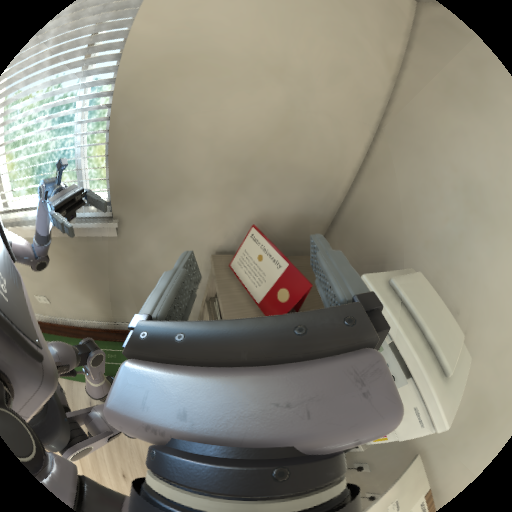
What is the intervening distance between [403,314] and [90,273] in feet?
3.71

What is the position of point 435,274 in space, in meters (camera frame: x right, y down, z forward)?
(0.590, 0.061, 0.418)

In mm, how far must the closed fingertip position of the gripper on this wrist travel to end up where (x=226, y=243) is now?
658

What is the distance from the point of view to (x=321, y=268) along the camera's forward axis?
118 mm

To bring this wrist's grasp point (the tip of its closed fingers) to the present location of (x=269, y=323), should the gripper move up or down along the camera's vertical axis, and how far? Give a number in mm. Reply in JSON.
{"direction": "down", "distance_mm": 23}

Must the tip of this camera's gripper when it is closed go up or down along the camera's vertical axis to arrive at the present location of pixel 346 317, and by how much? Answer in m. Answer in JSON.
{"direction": "down", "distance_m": 0.021}

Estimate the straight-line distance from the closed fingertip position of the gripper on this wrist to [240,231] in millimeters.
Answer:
633

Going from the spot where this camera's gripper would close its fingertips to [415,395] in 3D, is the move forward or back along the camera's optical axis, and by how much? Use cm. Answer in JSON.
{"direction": "forward", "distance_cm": 2.1}

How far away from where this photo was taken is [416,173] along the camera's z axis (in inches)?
17.99

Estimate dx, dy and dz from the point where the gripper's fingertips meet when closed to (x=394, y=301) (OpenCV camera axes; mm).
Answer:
(266, 85, 130)

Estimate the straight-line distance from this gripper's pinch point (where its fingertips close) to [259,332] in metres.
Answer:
0.10

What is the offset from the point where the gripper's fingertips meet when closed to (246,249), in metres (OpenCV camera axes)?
(-0.031, -0.025, 0.526)

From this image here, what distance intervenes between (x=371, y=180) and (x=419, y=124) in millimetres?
338

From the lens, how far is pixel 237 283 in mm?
693

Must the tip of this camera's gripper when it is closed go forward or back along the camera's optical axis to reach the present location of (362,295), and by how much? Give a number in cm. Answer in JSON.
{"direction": "back", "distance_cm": 7.7}

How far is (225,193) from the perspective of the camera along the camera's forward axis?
2.087ft

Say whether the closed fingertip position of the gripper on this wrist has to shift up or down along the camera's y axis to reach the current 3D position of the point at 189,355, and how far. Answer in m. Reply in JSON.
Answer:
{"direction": "down", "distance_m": 0.032}

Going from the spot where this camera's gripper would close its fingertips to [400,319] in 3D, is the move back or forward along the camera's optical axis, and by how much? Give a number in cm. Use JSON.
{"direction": "forward", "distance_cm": 9.6}

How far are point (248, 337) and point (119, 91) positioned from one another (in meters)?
0.65

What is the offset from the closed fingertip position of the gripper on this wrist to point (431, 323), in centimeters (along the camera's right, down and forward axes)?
(34.5, 13.1, 8.3)
